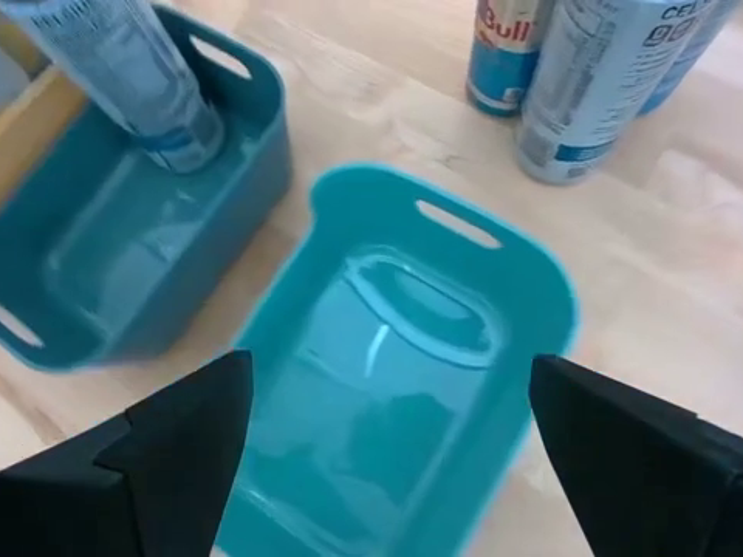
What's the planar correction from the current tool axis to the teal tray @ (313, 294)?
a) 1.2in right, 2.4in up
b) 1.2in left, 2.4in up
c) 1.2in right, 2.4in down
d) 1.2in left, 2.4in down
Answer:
d)
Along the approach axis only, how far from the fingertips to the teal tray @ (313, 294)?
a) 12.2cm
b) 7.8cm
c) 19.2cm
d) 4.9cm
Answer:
c)
